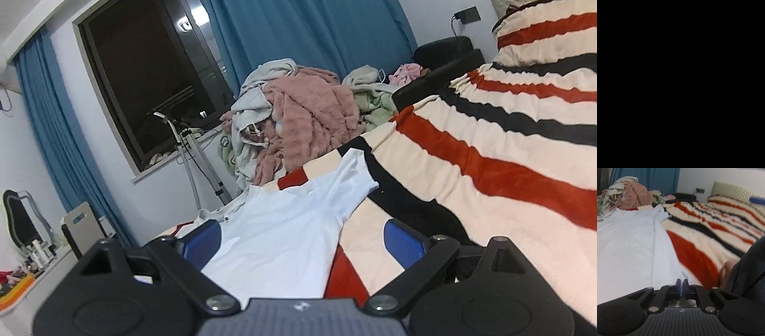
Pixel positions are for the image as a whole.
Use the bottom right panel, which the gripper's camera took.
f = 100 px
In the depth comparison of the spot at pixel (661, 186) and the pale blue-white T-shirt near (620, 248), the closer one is the pale blue-white T-shirt near (620, 248).
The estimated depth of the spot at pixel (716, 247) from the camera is 0.30 meters.
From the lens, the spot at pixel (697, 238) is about 0.33 meters away.
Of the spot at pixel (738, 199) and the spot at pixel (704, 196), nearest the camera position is the spot at pixel (738, 199).
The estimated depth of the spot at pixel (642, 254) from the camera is 0.22 meters.
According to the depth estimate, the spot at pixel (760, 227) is 0.78 meters from the camera.
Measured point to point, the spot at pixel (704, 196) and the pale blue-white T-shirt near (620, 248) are 1.75 meters apart.
